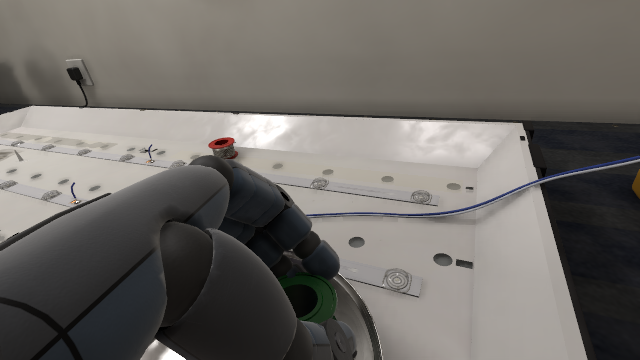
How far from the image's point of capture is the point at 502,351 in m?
0.159

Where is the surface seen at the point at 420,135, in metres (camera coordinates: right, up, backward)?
(0.124, 0.055, -0.382)

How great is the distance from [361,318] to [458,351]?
0.211 feet

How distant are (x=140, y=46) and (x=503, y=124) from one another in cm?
93.5

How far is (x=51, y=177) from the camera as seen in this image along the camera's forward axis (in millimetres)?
448

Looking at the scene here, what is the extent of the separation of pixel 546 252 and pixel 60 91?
149.5 cm

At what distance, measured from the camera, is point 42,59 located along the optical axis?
1091 mm

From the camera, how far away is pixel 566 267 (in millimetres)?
175

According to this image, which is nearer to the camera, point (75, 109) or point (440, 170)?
point (440, 170)

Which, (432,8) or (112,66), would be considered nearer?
(432,8)

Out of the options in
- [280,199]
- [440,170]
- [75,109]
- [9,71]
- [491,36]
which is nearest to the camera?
[280,199]

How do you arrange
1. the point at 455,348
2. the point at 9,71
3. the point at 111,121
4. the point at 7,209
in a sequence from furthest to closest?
the point at 9,71 > the point at 111,121 > the point at 7,209 > the point at 455,348

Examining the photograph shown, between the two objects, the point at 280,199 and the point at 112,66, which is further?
the point at 112,66

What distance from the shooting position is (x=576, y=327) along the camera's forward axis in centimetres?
14.5

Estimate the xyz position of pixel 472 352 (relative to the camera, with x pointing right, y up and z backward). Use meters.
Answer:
(0.083, -0.094, -0.170)

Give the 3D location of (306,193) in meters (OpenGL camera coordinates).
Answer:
(-0.014, -0.014, -0.333)

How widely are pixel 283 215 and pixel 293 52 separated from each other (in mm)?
630

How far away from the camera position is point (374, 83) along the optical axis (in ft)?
2.155

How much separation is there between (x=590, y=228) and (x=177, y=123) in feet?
1.938

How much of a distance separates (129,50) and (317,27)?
0.603m

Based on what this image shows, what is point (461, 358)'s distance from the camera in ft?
0.553

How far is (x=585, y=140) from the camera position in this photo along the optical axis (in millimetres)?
466

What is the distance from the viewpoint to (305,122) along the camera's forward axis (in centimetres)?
45.3
